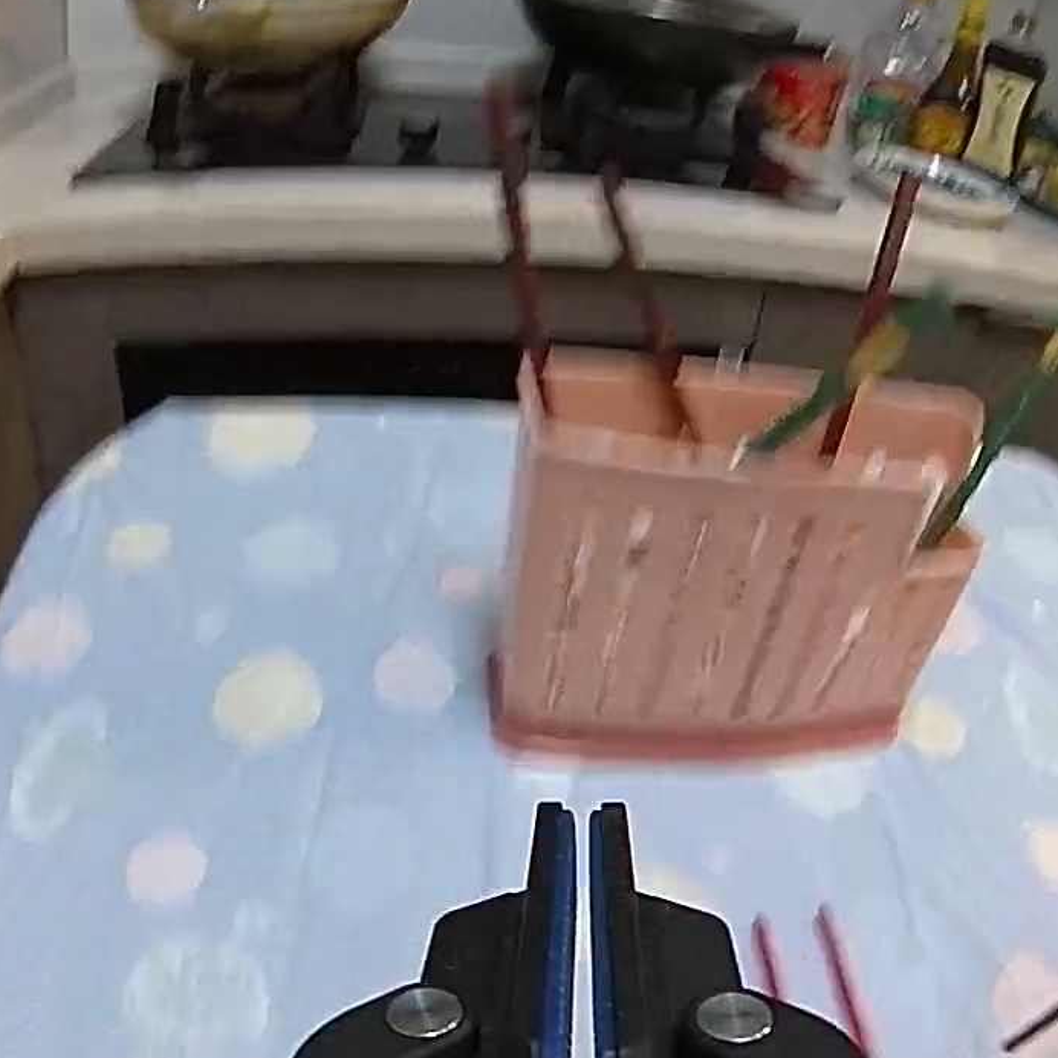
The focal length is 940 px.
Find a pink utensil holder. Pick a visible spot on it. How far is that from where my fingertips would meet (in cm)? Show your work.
Where the fingertips would meet: pixel (579, 827), depth ≈ 13.1 cm
Pink utensil holder: pixel (694, 607), depth ≈ 33.1 cm
Ahead = object depth - fingertip depth = 33.1 - 13.1 = 20.0 cm
Right of the fingertips ≈ 4.0 cm
Down from the fingertips ≈ -2.6 cm
Straight-line distance = √(ahead² + right² + down²) = √(20.0² + 4.0² + (-2.6)²) = 20.6 cm
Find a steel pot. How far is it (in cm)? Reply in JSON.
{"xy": [277, 8], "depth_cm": 74.0}
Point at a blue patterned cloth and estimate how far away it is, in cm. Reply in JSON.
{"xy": [217, 780], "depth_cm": 33.9}
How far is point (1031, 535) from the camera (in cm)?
56.5
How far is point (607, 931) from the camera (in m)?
0.094
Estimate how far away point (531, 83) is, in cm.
114.5
